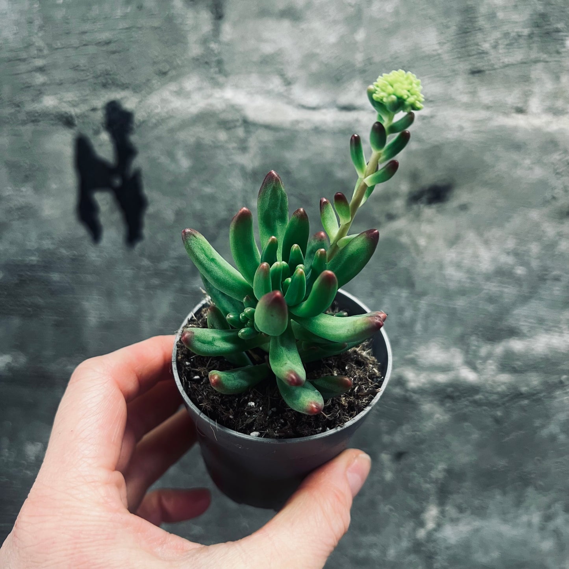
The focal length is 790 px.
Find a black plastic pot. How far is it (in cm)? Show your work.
Pixel: (274, 457)
Edge pixels: (216, 484), (390, 354)
Apparent span = √((390 - 216)² + (484 - 354)²) = 217 px
Real span ≈ 6.0 cm
Distance = focal length × real span / apparent span = 790 × 6.0 / 217 = 21.8 cm
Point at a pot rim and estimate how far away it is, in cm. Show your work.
Pixel: (279, 440)
Edge pixels: (180, 392), (385, 387)
Apparent span = √((385 - 180)² + (392 - 387)²) = 205 px
Real span ≈ 5.3 cm
Distance = focal length × real span / apparent span = 790 × 5.3 / 205 = 20.4 cm
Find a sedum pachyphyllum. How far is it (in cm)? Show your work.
Pixel: (297, 271)
Edge pixels: (232, 391), (406, 75)
Apparent span = √((406 - 232)² + (391 - 75)²) = 361 px
Real span ≈ 8.8 cm
Distance = focal length × real span / apparent span = 790 × 8.8 / 361 = 19.3 cm
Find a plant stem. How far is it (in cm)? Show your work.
Pixel: (356, 197)
Edge pixels: (328, 261), (393, 115)
Apparent span = √((393 - 328)² + (261 - 115)²) = 160 px
Real span ≈ 3.9 cm
Distance = focal length × real span / apparent span = 790 × 3.9 / 160 = 19.3 cm
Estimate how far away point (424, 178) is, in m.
0.31
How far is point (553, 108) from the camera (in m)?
0.31
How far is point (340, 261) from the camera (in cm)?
19.2
